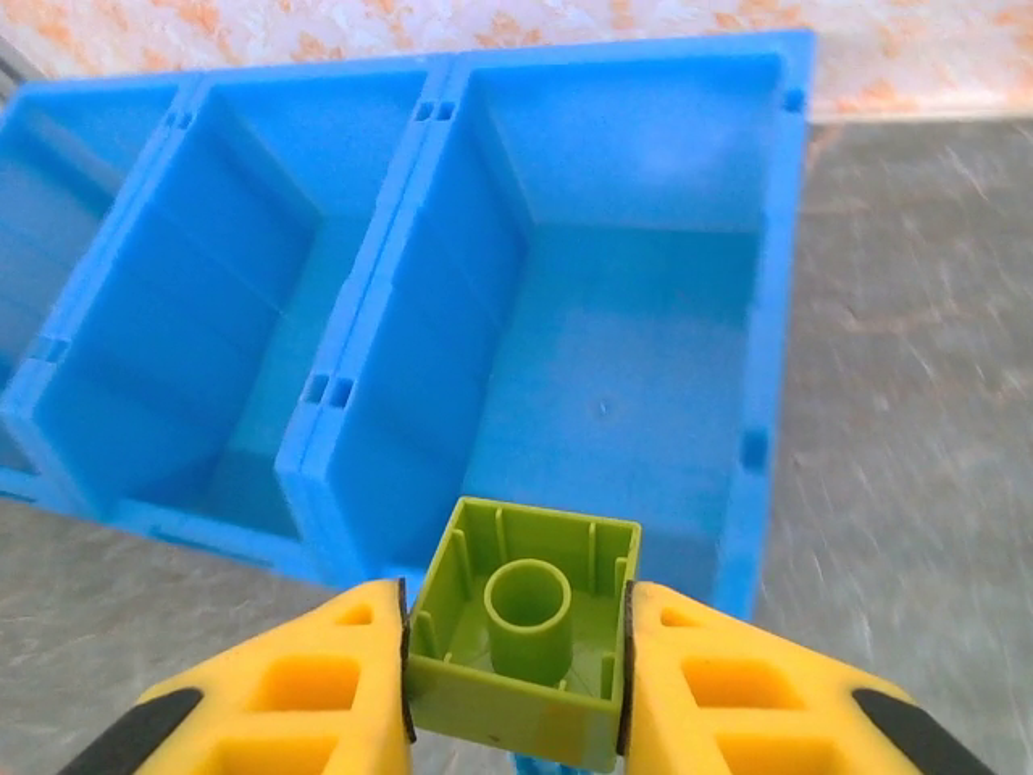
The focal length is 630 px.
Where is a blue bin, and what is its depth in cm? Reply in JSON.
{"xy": [565, 339], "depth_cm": 33.8}
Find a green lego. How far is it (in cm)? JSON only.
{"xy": [514, 669], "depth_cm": 9.0}
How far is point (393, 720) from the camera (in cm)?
6.0
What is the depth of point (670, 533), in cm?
28.3
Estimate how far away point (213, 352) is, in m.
0.354
